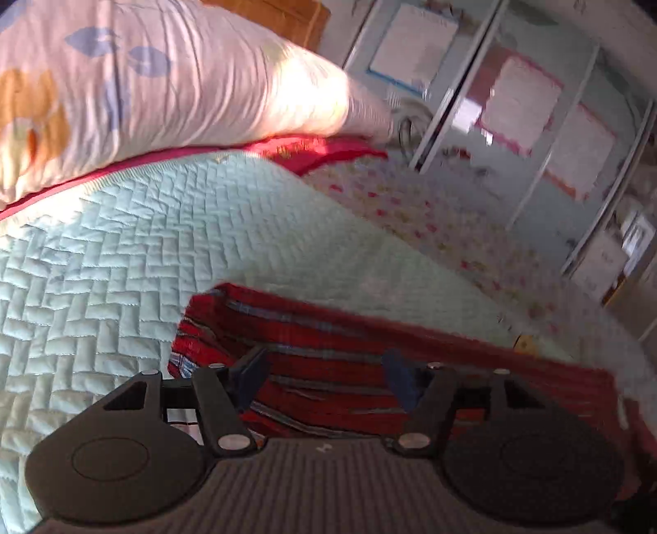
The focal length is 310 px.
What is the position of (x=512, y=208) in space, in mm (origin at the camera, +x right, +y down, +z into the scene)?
(1107, -454, 1572)

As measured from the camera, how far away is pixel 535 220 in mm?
1546

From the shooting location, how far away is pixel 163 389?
87mm

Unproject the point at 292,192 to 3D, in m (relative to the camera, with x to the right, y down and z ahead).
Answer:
(-0.044, -0.125, 0.405)

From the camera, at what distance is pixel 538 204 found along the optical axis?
1500 millimetres

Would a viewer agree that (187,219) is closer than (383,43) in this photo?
Yes

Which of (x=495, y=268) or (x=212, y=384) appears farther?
(x=495, y=268)

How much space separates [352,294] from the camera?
285 mm

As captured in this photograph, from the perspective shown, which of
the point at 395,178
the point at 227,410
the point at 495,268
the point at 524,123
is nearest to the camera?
the point at 227,410

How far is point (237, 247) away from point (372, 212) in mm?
280

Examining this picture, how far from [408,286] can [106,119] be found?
36.8cm

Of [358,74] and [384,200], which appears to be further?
[358,74]

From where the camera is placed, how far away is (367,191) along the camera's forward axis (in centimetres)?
56.2

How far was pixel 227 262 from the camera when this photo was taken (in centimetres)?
24.9

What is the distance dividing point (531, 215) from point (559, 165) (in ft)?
1.21

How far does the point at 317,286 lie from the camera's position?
27.2 cm

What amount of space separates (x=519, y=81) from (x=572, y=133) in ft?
1.43

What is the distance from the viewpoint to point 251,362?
0.12 meters

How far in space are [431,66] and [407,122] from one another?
390 millimetres

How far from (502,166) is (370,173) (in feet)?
4.26

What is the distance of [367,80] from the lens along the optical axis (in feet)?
5.09

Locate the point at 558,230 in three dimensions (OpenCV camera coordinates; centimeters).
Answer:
(143.7, -33.9, 151.1)

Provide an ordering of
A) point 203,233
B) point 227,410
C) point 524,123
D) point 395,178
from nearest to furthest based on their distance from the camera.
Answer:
point 227,410 → point 203,233 → point 395,178 → point 524,123
